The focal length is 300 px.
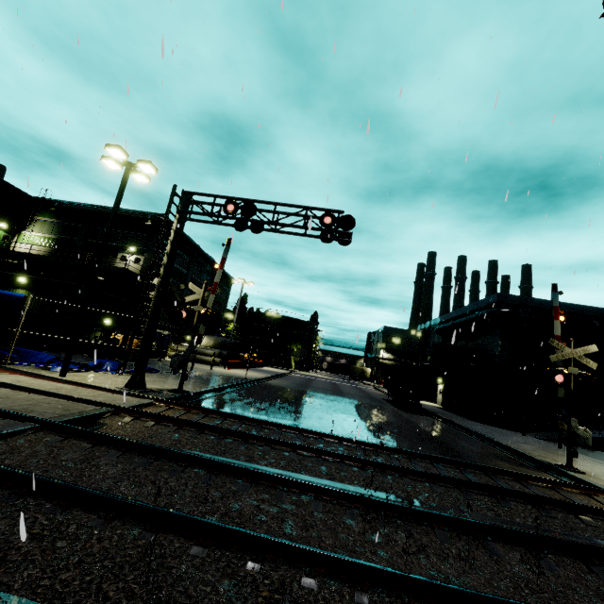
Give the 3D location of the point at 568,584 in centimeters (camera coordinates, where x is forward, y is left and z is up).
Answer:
(444, -392, -416)

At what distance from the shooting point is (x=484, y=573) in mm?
4348

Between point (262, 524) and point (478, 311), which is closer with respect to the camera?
point (262, 524)

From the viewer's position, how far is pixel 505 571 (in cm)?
449

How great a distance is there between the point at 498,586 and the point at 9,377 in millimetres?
14308

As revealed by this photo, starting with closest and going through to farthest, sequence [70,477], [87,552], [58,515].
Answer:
[87,552] → [58,515] → [70,477]

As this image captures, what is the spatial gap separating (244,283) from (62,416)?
90.8ft

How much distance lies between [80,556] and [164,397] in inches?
349

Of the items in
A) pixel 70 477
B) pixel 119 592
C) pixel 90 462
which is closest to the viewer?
pixel 119 592

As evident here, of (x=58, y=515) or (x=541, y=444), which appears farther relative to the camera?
(x=541, y=444)

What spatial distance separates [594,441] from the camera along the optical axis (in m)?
20.2

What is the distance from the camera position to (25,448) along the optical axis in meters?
5.53

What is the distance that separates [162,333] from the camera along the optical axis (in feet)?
107

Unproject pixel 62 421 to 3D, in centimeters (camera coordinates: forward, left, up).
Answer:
(704, 558, -278)

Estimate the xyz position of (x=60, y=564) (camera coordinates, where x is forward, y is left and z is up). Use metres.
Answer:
(3.19, 2.54, -2.77)

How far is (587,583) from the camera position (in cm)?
455

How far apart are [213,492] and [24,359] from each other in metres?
15.4

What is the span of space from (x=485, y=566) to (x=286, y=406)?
12914 mm

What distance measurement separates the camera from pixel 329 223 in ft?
40.3

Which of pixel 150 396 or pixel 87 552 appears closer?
pixel 87 552

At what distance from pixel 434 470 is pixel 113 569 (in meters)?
8.68

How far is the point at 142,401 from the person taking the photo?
10.4m

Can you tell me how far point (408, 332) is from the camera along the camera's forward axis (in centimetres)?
7875
